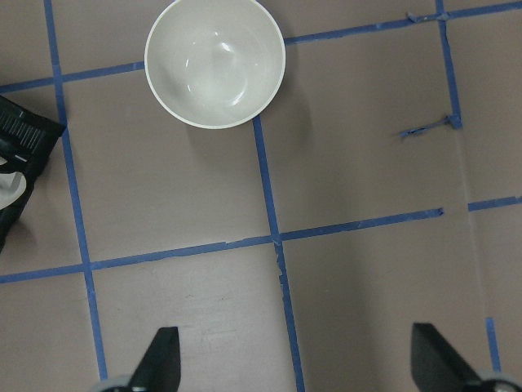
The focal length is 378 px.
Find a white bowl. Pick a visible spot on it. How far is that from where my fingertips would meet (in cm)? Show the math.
Where the fingertips would meet: pixel (292, 333), depth ≈ 16.0 cm
White bowl: pixel (215, 61), depth ≈ 45.9 cm
Ahead = object depth − fingertip depth = 45.9 − 16.0 = 29.9 cm
Right of the fingertips ≈ -7.0 cm
Down from the fingertips ≈ -22.2 cm
Distance = √(ahead² + right² + down²) = √(29.9² + (-7.0)² + (-22.2)²) = 37.9 cm
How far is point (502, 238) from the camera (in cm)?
46.7
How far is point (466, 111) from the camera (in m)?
0.458
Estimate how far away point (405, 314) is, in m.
0.476
